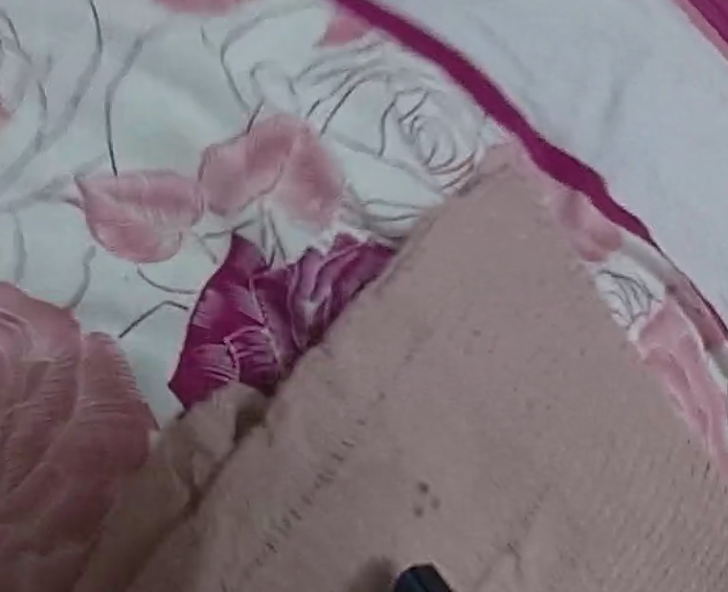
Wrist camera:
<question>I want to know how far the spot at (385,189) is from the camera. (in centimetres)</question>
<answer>~17.4 centimetres</answer>
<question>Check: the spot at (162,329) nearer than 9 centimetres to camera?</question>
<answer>no</answer>
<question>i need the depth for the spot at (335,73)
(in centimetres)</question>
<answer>~18.3 centimetres</answer>
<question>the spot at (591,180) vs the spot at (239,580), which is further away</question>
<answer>the spot at (591,180)</answer>
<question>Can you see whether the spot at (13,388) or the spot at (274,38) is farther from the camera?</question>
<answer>the spot at (274,38)</answer>
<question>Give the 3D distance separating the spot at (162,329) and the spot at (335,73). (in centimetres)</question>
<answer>~10.1 centimetres</answer>
